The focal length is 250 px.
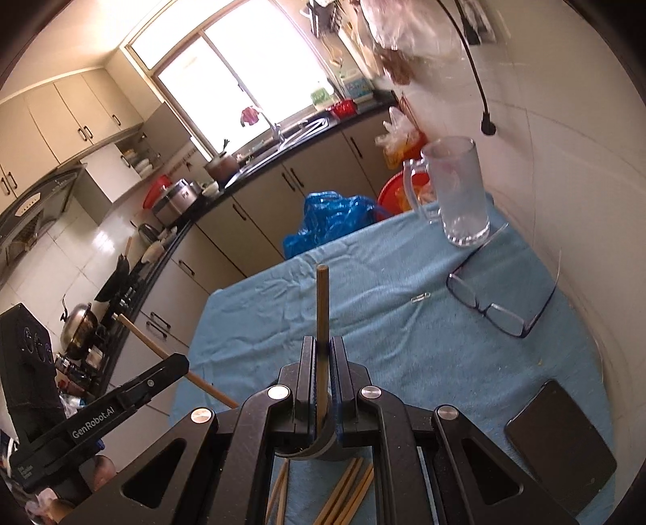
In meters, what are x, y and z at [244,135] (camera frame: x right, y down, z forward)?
(-0.579, -1.129, 1.648)

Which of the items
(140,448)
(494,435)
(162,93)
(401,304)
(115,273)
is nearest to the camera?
(494,435)

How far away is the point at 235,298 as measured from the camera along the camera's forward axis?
1.860ft

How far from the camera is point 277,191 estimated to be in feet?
4.43

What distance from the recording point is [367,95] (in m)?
1.24

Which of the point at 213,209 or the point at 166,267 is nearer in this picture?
the point at 166,267

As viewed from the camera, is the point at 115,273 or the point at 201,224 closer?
the point at 115,273

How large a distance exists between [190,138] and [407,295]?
1998 mm

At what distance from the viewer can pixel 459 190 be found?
0.28 m

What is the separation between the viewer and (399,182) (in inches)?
30.39

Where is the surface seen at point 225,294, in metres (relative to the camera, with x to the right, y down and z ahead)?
(-0.241, 0.040, 0.607)

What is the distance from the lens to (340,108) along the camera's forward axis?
3.655ft

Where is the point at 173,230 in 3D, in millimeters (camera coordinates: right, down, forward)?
(-932, -312, 1375)

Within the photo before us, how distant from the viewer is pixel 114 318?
35.53 inches

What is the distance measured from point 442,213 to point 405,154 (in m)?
0.77

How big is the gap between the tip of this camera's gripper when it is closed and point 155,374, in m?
0.12

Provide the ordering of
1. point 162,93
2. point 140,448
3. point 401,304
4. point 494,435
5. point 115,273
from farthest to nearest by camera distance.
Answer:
point 162,93 > point 115,273 > point 140,448 > point 401,304 > point 494,435

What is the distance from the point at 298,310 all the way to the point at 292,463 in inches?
9.98

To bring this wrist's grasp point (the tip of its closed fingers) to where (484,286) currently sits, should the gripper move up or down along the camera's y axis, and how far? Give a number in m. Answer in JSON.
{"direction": "up", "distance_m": 0.027}

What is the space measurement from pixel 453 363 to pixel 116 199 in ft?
6.01

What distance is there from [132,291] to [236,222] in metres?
0.78

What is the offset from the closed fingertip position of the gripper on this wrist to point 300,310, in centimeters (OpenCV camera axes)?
(-3.2, 1.8, 29.7)

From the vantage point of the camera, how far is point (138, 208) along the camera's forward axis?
1588 mm

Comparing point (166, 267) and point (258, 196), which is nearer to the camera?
point (166, 267)

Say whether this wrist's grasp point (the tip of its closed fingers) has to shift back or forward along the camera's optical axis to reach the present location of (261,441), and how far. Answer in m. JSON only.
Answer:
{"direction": "back", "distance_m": 0.074}

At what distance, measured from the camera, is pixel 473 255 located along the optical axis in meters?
0.31

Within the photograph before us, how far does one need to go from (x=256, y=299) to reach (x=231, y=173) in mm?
1433
